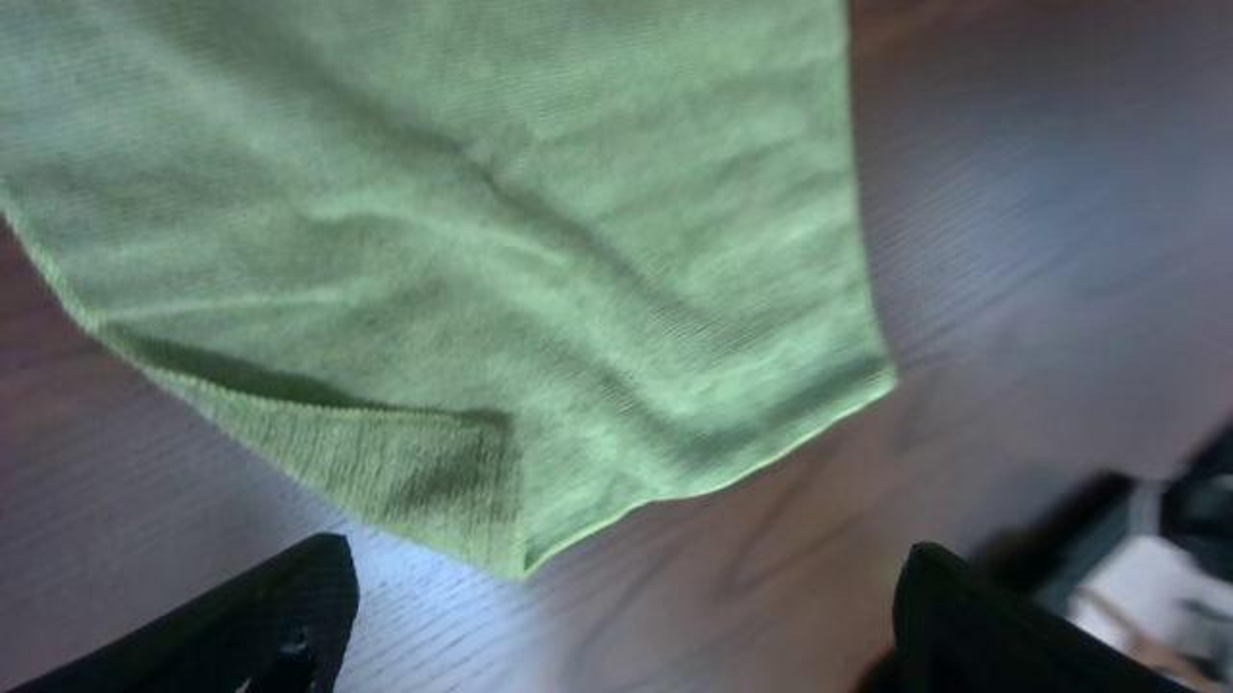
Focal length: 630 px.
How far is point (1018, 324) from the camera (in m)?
0.397
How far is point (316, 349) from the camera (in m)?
0.213
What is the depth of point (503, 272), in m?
0.234
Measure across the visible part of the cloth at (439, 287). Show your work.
Real size: about 32.3 cm
Edge pixels: (54, 287), (865, 287)
Apparent size = 865 - 54 = 811 px
